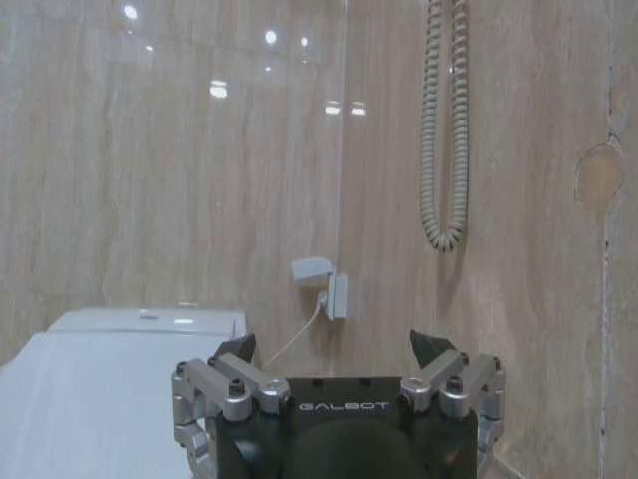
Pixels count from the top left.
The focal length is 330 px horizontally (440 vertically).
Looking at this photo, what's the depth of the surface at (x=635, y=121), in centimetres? Its depth is about 17.7 centimetres.
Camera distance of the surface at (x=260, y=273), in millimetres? I'd estimate 816 millimetres.
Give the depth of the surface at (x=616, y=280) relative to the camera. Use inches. I'd say 7.2 inches.
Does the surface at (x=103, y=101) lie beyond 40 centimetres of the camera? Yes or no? yes
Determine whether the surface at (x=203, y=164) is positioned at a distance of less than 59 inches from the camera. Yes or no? yes
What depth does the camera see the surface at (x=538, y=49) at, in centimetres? The depth is 24.2 centimetres.
